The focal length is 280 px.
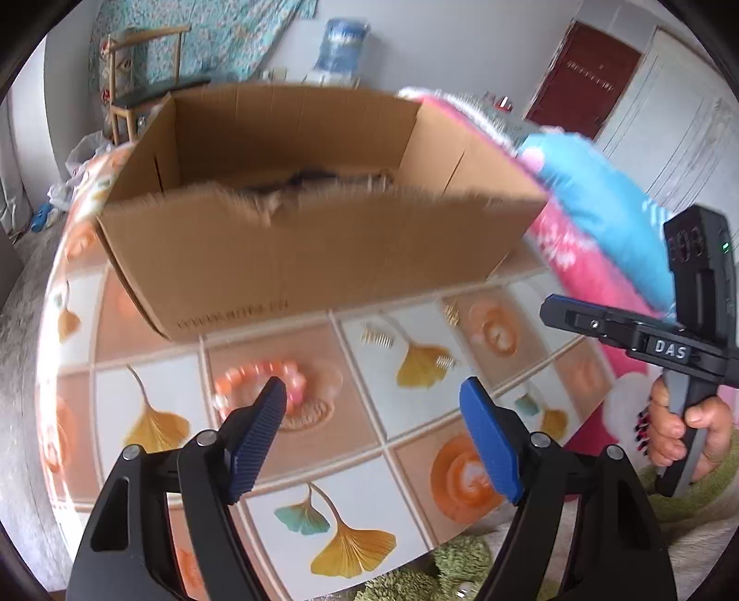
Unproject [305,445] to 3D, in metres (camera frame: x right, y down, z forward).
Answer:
(-0.038, 0.080, 0.153)

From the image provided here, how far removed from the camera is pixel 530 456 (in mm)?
65

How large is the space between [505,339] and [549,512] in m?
0.220

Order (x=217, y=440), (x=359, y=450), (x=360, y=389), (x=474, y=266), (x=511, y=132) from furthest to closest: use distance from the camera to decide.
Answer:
(x=511, y=132)
(x=474, y=266)
(x=360, y=389)
(x=359, y=450)
(x=217, y=440)

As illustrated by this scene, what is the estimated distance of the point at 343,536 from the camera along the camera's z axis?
4.94 inches

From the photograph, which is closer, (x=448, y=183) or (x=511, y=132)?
(x=448, y=183)

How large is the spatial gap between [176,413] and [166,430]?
0.013 meters

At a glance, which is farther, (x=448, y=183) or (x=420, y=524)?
(x=448, y=183)

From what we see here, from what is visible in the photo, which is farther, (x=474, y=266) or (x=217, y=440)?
(x=474, y=266)

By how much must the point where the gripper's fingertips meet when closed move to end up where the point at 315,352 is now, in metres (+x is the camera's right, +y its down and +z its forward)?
(-0.036, -0.007, 0.059)

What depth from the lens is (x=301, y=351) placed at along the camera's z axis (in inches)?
7.38

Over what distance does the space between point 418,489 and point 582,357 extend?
0.826 feet

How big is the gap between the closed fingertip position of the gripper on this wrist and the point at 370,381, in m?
0.059

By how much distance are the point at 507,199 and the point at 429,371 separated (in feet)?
0.446

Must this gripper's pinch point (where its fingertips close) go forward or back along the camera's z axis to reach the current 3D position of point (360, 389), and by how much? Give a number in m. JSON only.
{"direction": "forward", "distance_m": 0.053}

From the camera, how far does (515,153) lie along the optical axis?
0.535 metres

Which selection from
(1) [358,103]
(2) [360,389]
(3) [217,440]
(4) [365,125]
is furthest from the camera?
(4) [365,125]

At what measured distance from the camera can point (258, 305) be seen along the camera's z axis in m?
0.168

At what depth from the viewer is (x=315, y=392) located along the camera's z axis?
17.4cm

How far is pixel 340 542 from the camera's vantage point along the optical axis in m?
0.123

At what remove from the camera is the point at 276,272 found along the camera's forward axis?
0.489ft

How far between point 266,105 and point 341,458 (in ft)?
1.074

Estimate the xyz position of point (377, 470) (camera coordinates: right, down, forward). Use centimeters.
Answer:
(0.5, 9.7, 15.5)

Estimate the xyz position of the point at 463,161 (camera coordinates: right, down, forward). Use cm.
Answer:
(10.1, -16.0, 26.2)

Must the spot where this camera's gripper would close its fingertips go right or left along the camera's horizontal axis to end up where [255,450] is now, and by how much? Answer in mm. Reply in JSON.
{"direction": "left", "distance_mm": 36}

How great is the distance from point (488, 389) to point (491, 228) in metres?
0.126

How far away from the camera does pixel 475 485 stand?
16.0 cm
